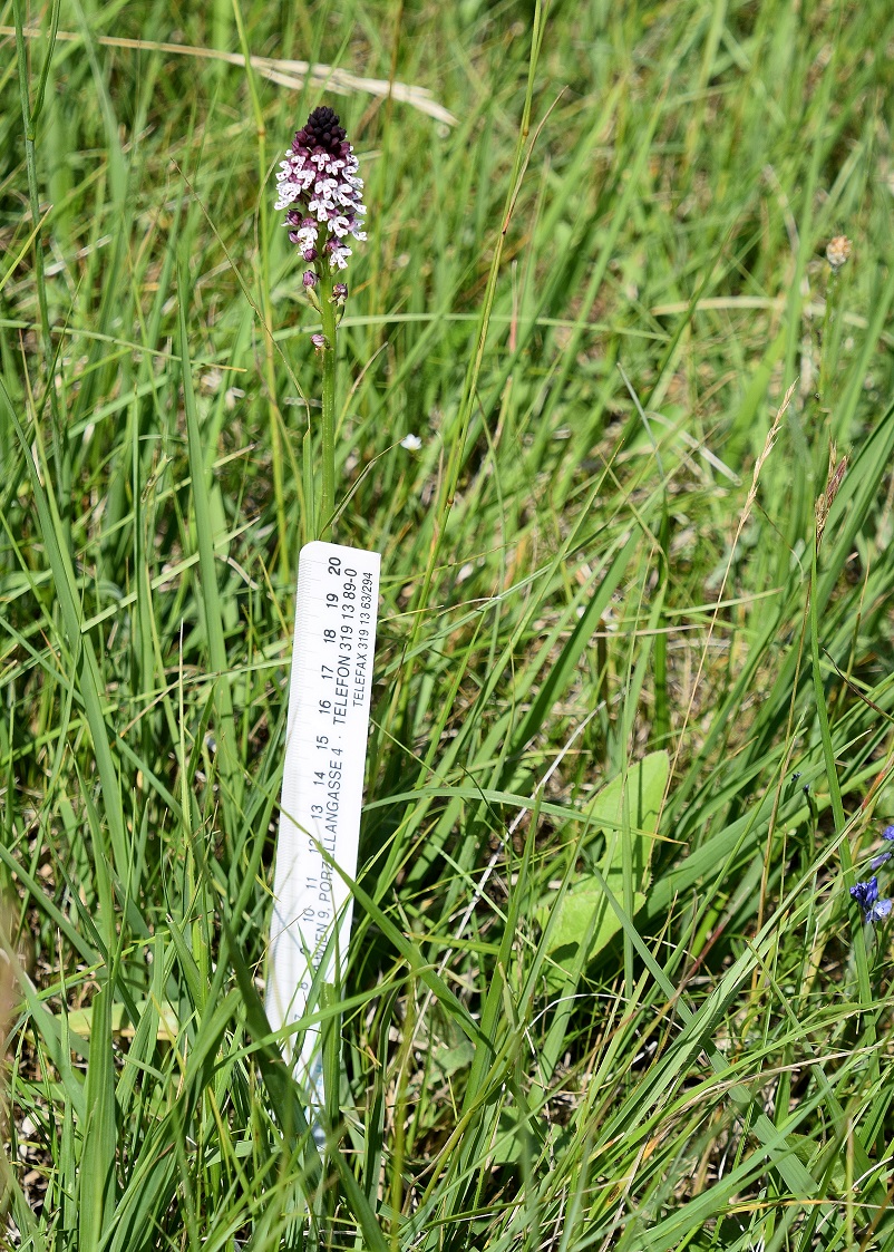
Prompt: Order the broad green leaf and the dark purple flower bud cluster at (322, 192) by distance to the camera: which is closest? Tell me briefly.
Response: Looks like the dark purple flower bud cluster.

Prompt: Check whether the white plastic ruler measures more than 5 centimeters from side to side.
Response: No

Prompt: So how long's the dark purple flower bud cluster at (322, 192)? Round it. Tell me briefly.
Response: Probably 5 centimeters.

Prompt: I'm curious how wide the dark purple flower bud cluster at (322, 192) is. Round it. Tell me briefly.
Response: My estimate is 2 centimeters.

